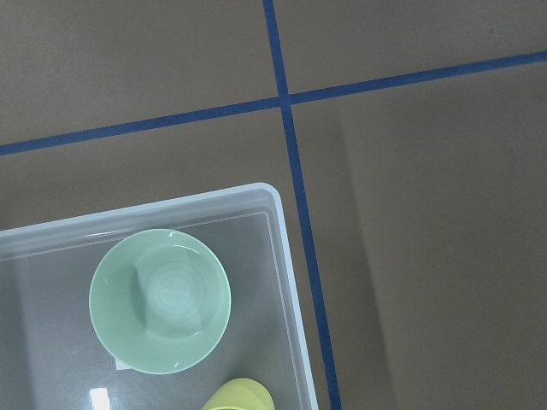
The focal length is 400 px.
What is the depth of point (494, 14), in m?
0.373
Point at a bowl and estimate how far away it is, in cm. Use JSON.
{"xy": [160, 300], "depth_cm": 36.9}
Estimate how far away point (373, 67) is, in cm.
37.5
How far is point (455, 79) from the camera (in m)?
0.372
